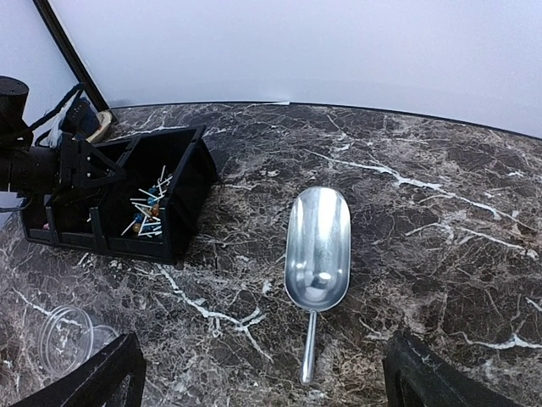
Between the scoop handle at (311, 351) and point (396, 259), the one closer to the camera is the scoop handle at (311, 351).
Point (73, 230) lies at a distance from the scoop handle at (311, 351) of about 360 millimetres.
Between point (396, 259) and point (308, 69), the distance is 352 millimetres.
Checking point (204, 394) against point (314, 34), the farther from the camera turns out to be point (314, 34).
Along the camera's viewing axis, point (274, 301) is 280 millimetres out.
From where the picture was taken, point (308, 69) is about 465 millimetres away.
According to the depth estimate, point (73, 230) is 363 millimetres from the camera.
